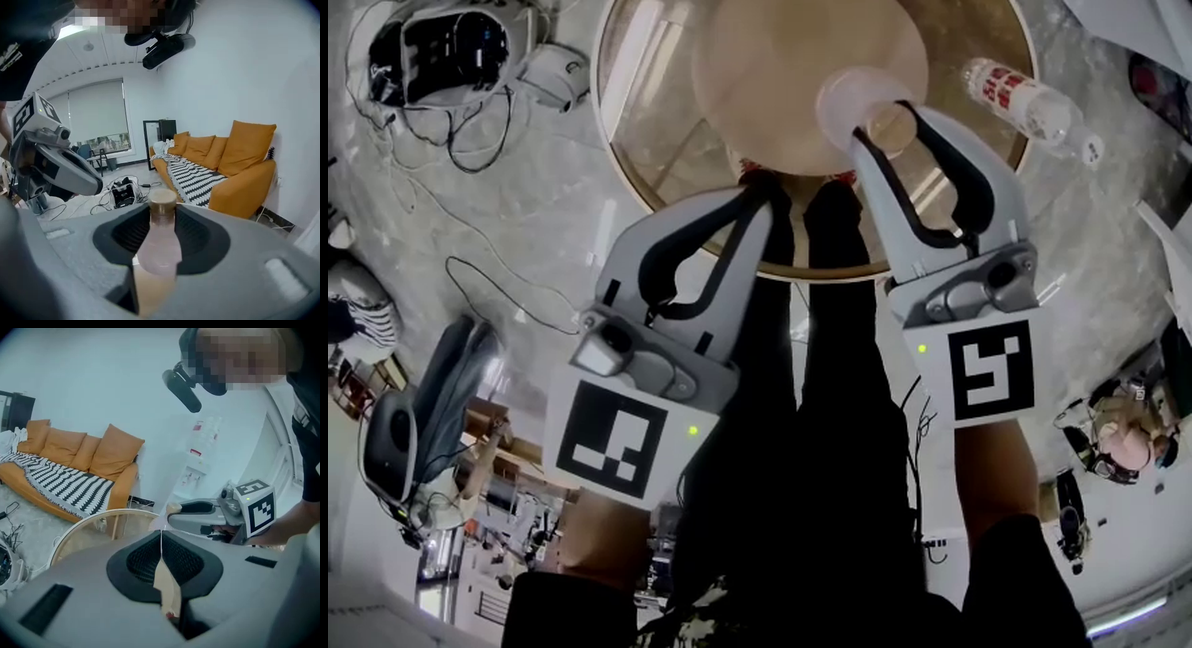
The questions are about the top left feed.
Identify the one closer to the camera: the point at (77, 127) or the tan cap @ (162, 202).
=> the tan cap @ (162, 202)
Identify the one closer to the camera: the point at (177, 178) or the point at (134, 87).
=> the point at (177, 178)
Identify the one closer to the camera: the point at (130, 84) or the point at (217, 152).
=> the point at (217, 152)
